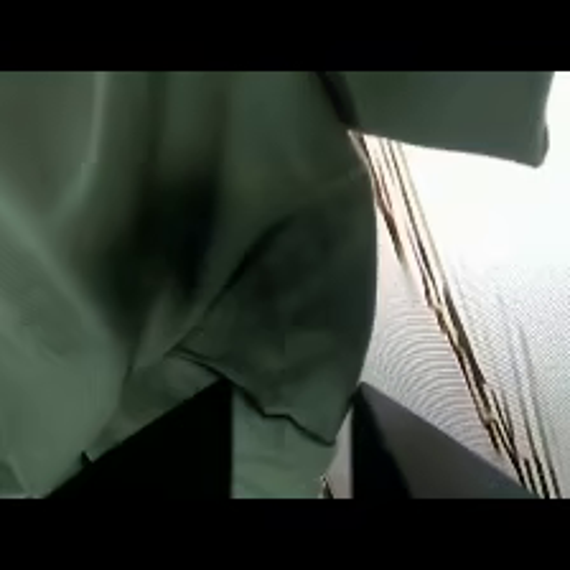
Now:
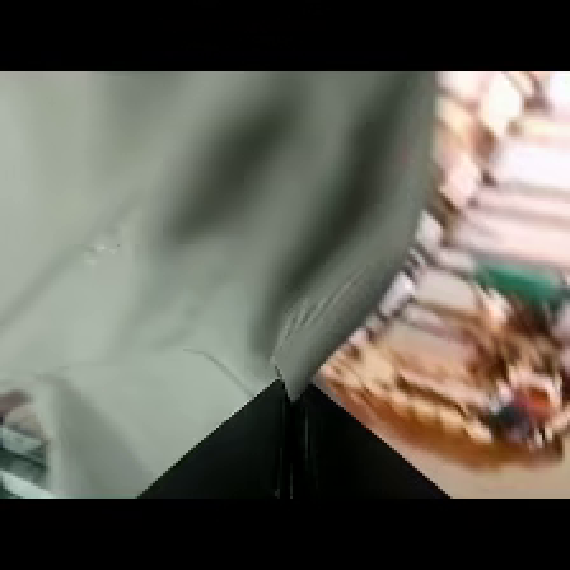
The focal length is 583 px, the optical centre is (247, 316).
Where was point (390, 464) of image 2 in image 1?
on the gripper
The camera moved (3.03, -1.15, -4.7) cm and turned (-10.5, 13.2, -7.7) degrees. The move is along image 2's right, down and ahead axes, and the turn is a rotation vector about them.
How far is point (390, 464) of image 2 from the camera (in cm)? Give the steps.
Same point in image 1: it moves with the camera, so can't triangulate
Estimated depth ~ 11.6 cm
